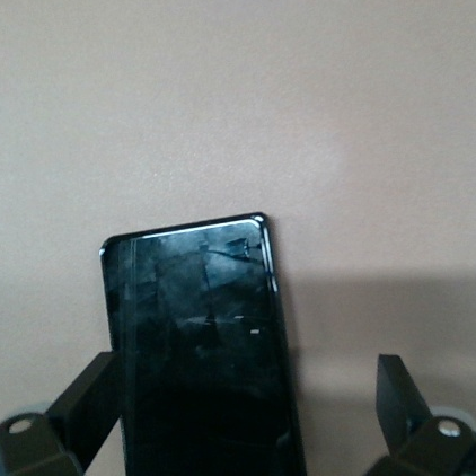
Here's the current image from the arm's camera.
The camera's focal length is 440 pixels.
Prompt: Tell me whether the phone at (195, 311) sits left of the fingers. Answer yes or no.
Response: yes

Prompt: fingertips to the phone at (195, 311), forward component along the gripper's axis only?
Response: approx. 0.6 in

